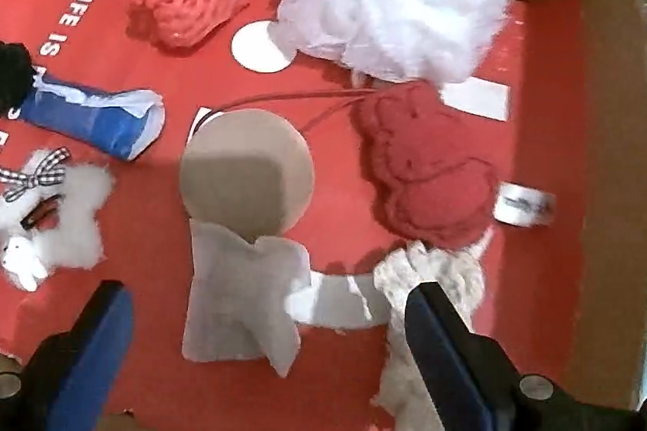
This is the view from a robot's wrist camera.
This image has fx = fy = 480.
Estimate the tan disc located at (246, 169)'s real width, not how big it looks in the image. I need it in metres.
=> 0.054 metres
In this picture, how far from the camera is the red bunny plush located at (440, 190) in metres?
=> 0.160 metres
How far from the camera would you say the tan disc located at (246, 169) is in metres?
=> 0.188 metres
